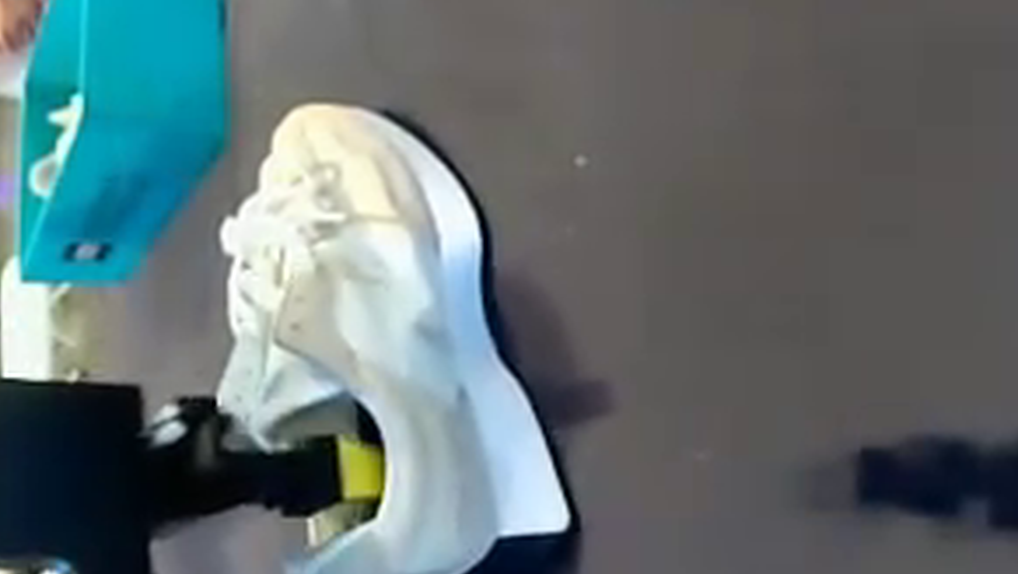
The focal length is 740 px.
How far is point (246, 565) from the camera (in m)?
0.612
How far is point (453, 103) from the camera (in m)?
0.382
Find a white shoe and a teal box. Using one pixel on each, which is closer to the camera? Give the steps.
White shoe: pixel (337, 313), depth ≈ 31.3 cm
Teal box: pixel (127, 43), depth ≈ 54.4 cm
Comparison: 31.3 < 54.4
Closer to the camera: white shoe
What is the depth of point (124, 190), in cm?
63.2
